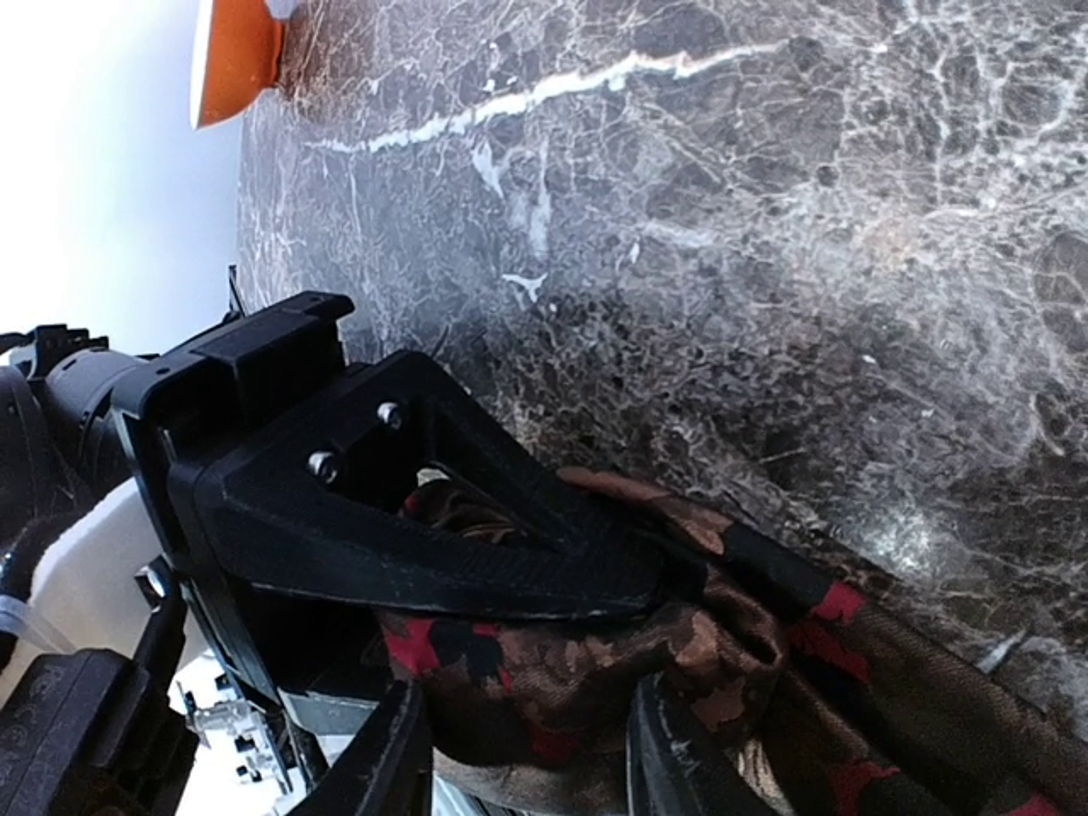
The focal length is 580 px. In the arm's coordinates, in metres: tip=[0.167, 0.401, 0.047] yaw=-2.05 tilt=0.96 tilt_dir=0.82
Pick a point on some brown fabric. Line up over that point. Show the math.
Brown fabric: pixel (867, 721)
Where the gripper would land: (673, 630)
Gap right in the picture ~ 0.047 m
Gap up in the picture ~ 0.007 m, after correcting for the viewing angle (in raw pixels, the point is below the landing spot)
Picture right, in the arm's axes = (cos(yaw), sin(yaw)) = (cos(-2.05), sin(-2.05)) = (-0.461, -0.887)
Picture up, in the arm's axes = (-sin(yaw), cos(yaw)) = (0.887, -0.461)
Move = gap right * picture right + gap up * picture up = 0.047 * (-0.461, -0.887) + 0.007 * (0.887, -0.461) = (-0.015, -0.045) m
New position = tip + move = (0.167, 0.401) + (-0.015, -0.045) = (0.152, 0.356) m
Length of the move = sqrt((-0.015)**2 + (-0.045)**2) = 0.047 m
Lined up before the move (within 0.02 m)? 0.047 >= 0.02, so no
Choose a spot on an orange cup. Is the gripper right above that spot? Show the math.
Orange cup: pixel (240, 34)
Where the gripper would land: (673, 630)
Gap right in the picture ~ -0.318 m
Gap up in the picture ~ 0.246 m
Picture right, in the arm's axes = (cos(yaw), sin(yaw)) = (cos(-2.05), sin(-2.05)) = (-0.461, -0.887)
Picture up, in the arm's axes = (-sin(yaw), cos(yaw)) = (0.887, -0.461)
Move = gap right * picture right + gap up * picture up = -0.318 * (-0.461, -0.887) + 0.246 * (0.887, -0.461) = (0.365, 0.169) m
New position = tip + move = (0.167, 0.401) + (0.365, 0.169) = (0.532, 0.570) m
Length of the move = sqrt(0.365**2 + 0.169**2) = 0.402 m
Lined up (within 0.02 m)? 0.402 >= 0.02, so no
